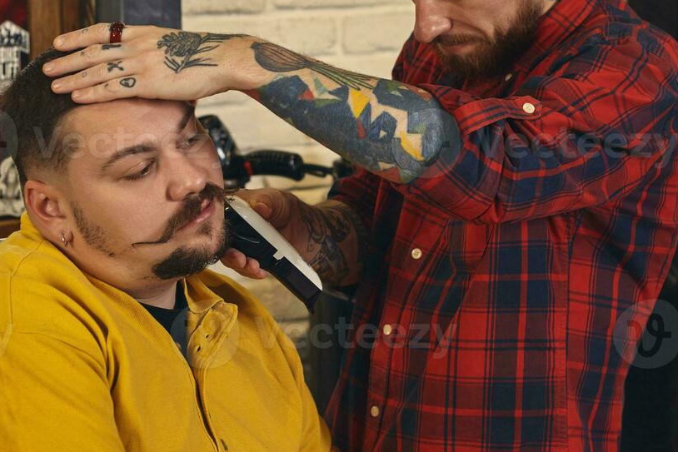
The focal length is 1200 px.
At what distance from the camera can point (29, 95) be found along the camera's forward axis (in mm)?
1499

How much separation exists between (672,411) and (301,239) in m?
1.13

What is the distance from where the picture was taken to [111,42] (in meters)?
1.45

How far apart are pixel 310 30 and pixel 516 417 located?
3.37ft

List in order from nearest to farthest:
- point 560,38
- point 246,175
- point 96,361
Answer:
point 96,361 → point 560,38 → point 246,175

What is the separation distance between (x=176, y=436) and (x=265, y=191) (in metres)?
0.47

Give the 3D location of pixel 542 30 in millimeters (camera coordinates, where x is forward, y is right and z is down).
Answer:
(1674, 281, -271)

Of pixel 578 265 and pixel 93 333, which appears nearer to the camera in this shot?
pixel 93 333

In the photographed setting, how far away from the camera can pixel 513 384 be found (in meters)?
1.65

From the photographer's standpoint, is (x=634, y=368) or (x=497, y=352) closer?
(x=497, y=352)

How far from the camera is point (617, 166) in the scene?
1.56m

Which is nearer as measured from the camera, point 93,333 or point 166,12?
point 93,333

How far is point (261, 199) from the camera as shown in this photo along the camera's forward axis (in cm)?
181

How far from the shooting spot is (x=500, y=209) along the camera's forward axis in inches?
58.1

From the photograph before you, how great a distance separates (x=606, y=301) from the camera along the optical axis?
67.0 inches

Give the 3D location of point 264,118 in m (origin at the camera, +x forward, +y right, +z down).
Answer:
(2.39, -0.15, -0.21)

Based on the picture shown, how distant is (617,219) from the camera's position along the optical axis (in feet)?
5.49

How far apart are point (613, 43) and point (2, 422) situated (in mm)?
912

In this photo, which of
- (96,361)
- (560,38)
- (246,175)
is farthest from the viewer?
(246,175)

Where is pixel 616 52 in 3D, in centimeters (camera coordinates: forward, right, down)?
(160, 36, -23)

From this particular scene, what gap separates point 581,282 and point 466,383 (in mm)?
212

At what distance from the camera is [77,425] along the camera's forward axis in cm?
134

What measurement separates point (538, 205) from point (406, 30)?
3.54 feet
